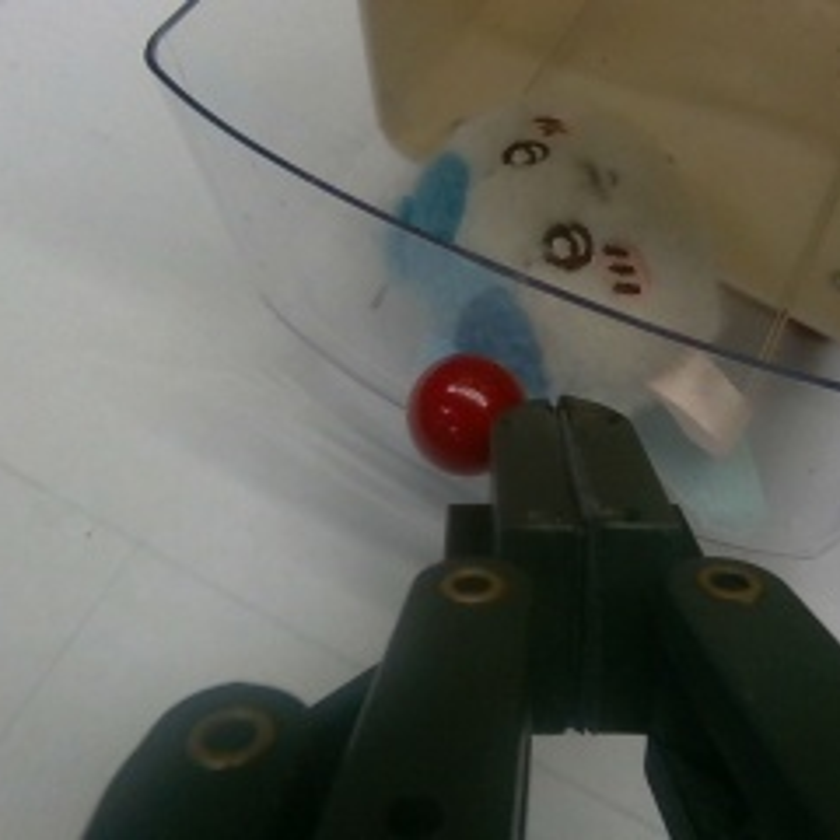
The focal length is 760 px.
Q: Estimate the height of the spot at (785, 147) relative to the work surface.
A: Roughly 2.0 centimetres
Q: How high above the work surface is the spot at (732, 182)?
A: Roughly 2.0 centimetres
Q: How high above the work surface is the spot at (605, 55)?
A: Roughly 2.0 centimetres
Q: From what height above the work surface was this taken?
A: Roughly 15.5 centimetres
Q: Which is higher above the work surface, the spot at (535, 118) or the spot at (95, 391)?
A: The spot at (535, 118)
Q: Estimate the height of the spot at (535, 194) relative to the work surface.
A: Roughly 2.0 centimetres
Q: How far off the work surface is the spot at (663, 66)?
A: Roughly 2.0 centimetres
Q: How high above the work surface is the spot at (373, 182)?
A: Roughly 0.0 centimetres
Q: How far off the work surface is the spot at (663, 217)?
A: Roughly 2.1 centimetres
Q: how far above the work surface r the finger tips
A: Roughly 5.0 centimetres
